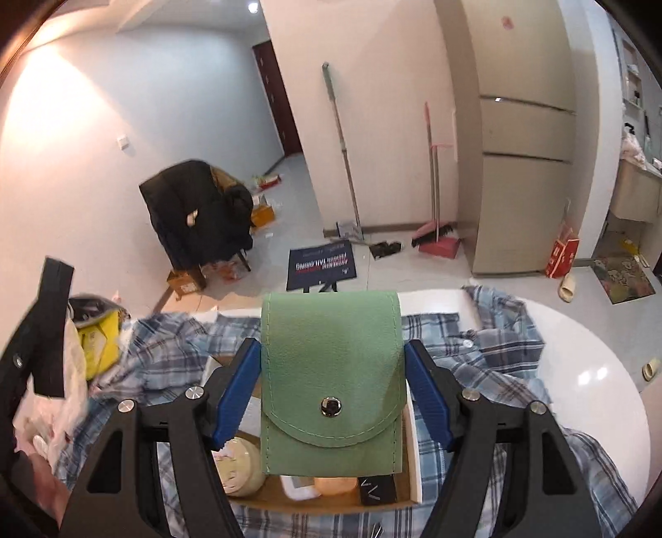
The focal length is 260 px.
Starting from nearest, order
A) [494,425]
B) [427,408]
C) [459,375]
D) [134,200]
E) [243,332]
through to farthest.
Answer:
1. [494,425]
2. [427,408]
3. [459,375]
4. [243,332]
5. [134,200]

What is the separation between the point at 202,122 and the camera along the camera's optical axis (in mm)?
2082

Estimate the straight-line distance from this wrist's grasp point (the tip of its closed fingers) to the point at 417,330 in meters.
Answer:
0.216

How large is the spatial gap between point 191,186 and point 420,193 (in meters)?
1.360

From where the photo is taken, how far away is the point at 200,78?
1881 millimetres

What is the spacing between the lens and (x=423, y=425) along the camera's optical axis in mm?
226

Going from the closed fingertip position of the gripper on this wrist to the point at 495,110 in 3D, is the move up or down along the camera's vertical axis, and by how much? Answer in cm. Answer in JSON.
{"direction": "up", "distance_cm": 68.8}

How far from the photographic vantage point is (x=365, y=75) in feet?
3.457

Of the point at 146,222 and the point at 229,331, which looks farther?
the point at 146,222

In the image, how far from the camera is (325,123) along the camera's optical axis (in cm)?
129.1

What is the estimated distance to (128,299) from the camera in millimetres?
1385

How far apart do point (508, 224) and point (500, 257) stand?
204mm

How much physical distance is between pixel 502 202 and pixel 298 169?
2902mm

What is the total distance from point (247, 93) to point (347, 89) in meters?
2.650

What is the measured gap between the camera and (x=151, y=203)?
1147mm

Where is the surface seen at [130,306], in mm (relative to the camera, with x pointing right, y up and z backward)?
(-1427, -217, -1401)

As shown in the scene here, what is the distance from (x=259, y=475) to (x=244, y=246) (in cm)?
149.5

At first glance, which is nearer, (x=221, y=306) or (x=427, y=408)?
(x=427, y=408)

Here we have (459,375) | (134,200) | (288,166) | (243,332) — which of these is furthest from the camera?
(288,166)

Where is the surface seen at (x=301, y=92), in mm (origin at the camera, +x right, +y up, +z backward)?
(-161, 1057, -1177)

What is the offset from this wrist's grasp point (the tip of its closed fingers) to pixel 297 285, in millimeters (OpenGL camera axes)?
(-195, -16, -1401)

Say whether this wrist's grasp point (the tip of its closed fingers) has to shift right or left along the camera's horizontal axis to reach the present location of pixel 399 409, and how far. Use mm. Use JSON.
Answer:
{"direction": "right", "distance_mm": 31}

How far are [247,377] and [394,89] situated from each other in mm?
1494

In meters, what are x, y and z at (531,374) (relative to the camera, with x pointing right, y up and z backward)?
(0.225, -0.109, -0.201)

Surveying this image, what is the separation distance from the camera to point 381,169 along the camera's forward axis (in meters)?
1.419

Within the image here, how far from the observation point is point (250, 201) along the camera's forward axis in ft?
4.441

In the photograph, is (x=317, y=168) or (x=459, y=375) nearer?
(x=459, y=375)
